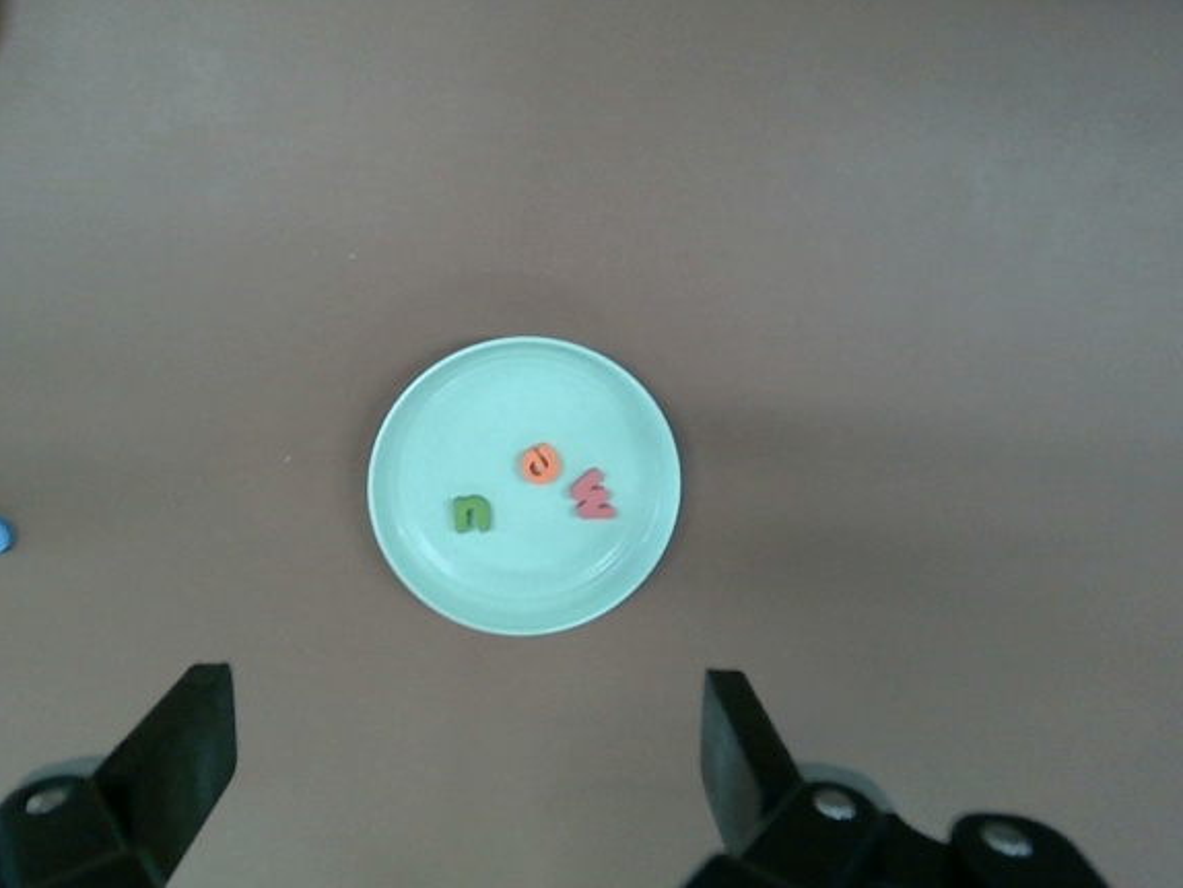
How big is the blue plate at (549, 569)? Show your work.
Actual size: about 19.7 cm
Edge pixels: (369, 486), (679, 486)
Size in the image = 679 - 369 = 310 px
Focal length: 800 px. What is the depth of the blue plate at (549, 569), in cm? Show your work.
Depth = focal length * actual size / size in the image = 800 * 19.7 / 310 = 50.8 cm
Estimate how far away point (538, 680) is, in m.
0.561
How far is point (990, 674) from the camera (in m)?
0.569
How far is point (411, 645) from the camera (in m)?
0.554
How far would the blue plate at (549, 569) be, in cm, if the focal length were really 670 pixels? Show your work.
Depth = focal length * actual size / size in the image = 670 * 19.7 / 310 = 42.6 cm
